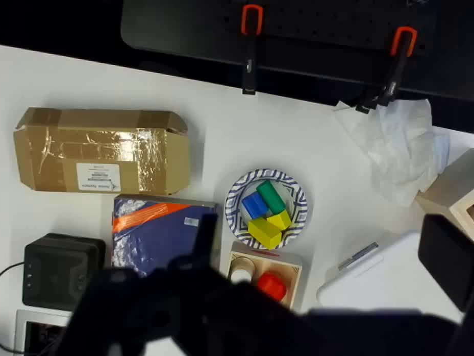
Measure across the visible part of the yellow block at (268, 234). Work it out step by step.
Actual size ≈ 6.6 cm
Endpoints: (251, 220), (278, 243)
Apparent size = √((278 - 251)² + (243 - 220)²) = 35 px
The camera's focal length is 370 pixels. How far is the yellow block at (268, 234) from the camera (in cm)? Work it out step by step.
Distance from the camera = focal length × actual size / apparent size = 370 × 6.6 / 35 = 69.8 cm
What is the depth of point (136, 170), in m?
0.643
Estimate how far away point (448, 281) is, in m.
0.139
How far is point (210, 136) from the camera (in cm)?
71.0
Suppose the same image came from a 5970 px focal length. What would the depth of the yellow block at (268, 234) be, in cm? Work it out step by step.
Distance from the camera = focal length × actual size / apparent size = 5970 × 6.6 / 35 = 1125.8 cm
